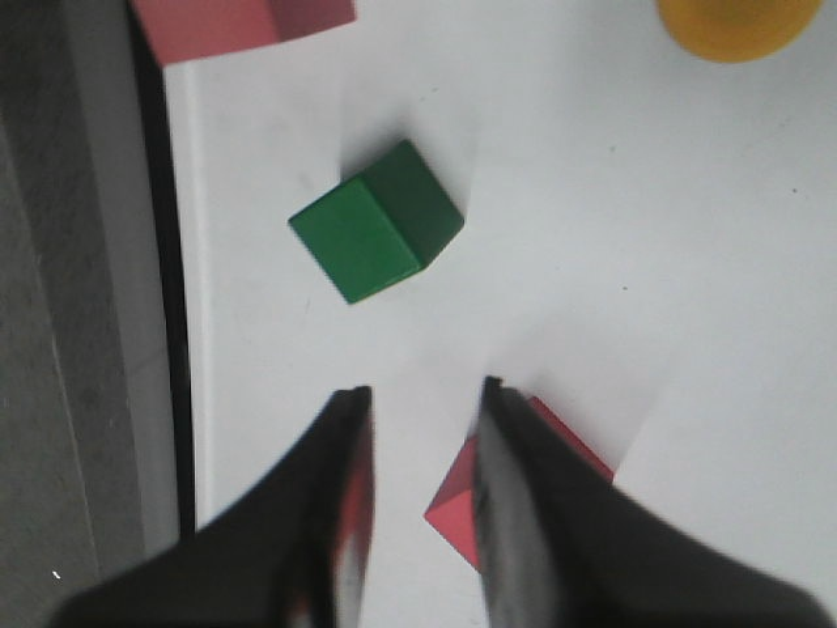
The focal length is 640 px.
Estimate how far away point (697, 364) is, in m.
0.285
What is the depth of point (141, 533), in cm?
47.5
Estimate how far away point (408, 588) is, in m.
0.464
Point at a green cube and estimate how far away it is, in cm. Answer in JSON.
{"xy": [385, 223], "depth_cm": 25.8}
